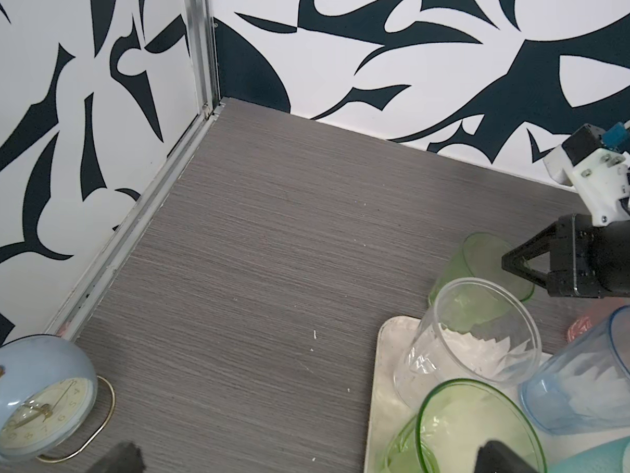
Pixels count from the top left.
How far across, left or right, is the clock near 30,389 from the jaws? Left by 19.8 cm.
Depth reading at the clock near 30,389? 25.4 cm.
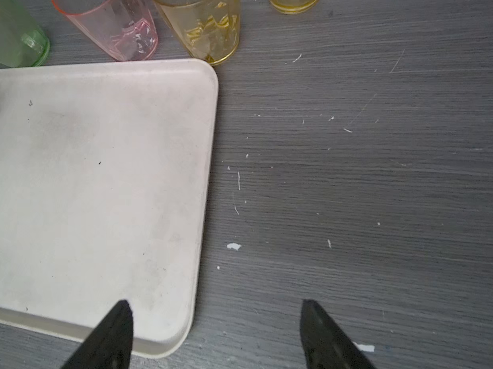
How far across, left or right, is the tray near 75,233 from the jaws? Left by 15.4 cm.
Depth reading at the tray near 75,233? 27.9 cm.
